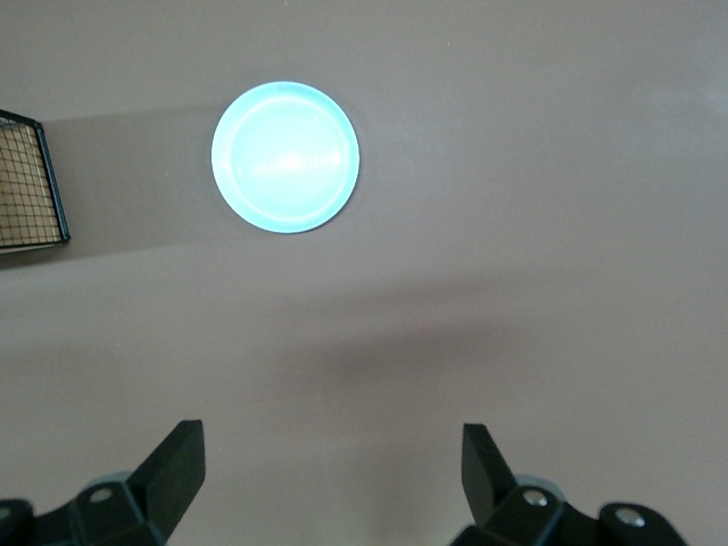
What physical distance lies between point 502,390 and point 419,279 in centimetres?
19.9

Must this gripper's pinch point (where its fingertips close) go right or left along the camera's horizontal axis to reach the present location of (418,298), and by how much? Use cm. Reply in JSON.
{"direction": "right", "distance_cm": 8.0}

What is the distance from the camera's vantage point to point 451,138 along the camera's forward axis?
0.57 m

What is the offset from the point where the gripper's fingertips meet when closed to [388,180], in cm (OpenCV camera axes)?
(3.9, -18.3, 41.3)

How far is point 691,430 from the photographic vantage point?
62.8cm

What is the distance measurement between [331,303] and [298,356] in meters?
0.09

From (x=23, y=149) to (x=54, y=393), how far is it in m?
0.33

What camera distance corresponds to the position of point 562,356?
61.2cm

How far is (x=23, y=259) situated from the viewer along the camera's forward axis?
0.59 m

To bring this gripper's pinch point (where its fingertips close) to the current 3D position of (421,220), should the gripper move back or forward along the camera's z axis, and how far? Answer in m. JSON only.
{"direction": "forward", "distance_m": 0.420}

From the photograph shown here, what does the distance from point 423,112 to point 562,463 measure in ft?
1.75

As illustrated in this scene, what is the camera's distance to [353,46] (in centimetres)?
55.3

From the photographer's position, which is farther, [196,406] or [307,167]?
[196,406]

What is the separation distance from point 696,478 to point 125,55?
0.98 metres

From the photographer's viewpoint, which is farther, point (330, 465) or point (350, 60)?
point (330, 465)

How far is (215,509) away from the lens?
0.64 m

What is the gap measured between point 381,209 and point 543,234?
21.9 centimetres

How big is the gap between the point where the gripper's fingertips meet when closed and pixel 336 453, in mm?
508

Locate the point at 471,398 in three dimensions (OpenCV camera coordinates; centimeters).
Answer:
(14.8, 17.5, 62.0)

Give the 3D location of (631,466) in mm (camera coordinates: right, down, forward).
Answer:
(387, 281, 637)

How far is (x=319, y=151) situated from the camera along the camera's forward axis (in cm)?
56.5

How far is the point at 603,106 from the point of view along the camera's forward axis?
56.3 centimetres

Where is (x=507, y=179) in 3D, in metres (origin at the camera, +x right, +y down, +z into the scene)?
(0.185, -0.125, 0.576)

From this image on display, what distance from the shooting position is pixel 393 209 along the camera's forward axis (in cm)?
58.2
